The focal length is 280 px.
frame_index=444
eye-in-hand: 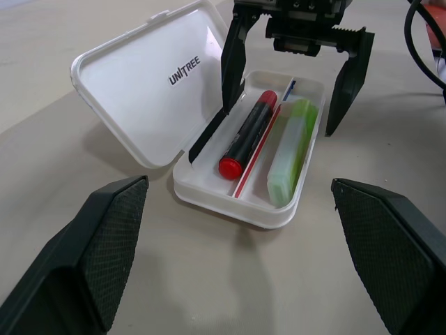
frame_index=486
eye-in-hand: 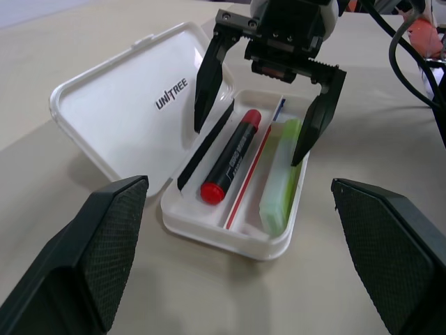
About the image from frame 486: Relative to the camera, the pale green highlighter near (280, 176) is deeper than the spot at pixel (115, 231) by 121 mm.
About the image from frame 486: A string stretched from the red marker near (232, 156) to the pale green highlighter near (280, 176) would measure 46 mm.
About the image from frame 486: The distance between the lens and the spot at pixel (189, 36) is 267 mm.
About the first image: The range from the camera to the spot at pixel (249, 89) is 298 mm.
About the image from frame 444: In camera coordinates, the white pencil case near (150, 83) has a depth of 202 mm.
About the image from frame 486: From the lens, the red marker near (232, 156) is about 221 mm away.
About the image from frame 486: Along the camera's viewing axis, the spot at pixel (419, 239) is 61 mm out.
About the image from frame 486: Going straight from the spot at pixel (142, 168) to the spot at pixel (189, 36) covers 155 mm.
